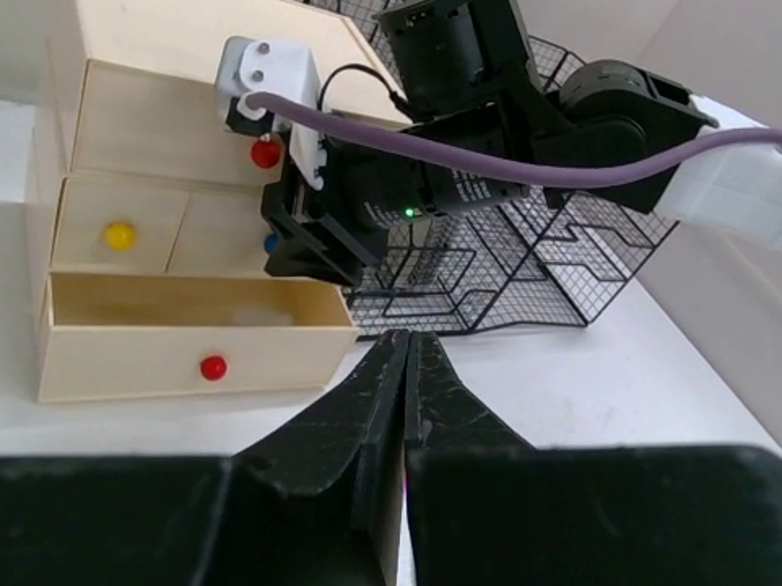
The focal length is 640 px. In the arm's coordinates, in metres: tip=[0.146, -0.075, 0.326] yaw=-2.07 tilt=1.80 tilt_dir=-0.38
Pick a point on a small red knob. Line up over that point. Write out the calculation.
Small red knob: at (215, 365)
Going straight down, the gripper lands: below the image
Gap right in the image ≈ -0.032 m
Gap up in the image ≈ 0.226 m
Image right, in the arm's axes = (cos(yaw), sin(yaw)) = (cos(-2.07), sin(-2.07)) = (-0.479, -0.878)
Image up, in the arm's axes = (-sin(yaw), cos(yaw)) = (0.878, -0.479)
Move = gap right * image right + gap up * image up = -0.032 * (-0.479, -0.878) + 0.226 * (0.878, -0.479) = (0.214, -0.080) m
New position = tip + move = (0.146, -0.075) + (0.214, -0.080) = (0.360, -0.155) m
Length of the move = sqrt(0.214^2 + (-0.080)^2) = 0.228 m
Already lined up (within 0.02 m)? 0.228 >= 0.02, so no
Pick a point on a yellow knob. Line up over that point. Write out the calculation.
Yellow knob: at (121, 235)
Going straight down, the gripper lands: below the image
Gap right in the image ≈ -0.120 m
Gap up in the image ≈ 0.240 m
Image right, in the arm's axes = (cos(yaw), sin(yaw)) = (cos(-2.07), sin(-2.07)) = (-0.479, -0.878)
Image up, in the arm's axes = (-sin(yaw), cos(yaw)) = (0.878, -0.479)
Move = gap right * image right + gap up * image up = -0.120 * (-0.479, -0.878) + 0.240 * (0.878, -0.479) = (0.268, -0.010) m
New position = tip + move = (0.146, -0.075) + (0.268, -0.010) = (0.414, -0.085) m
Length of the move = sqrt(0.268^2 + (-0.010)^2) = 0.268 m
Already lined up (within 0.02 m)? 0.268 >= 0.02, so no
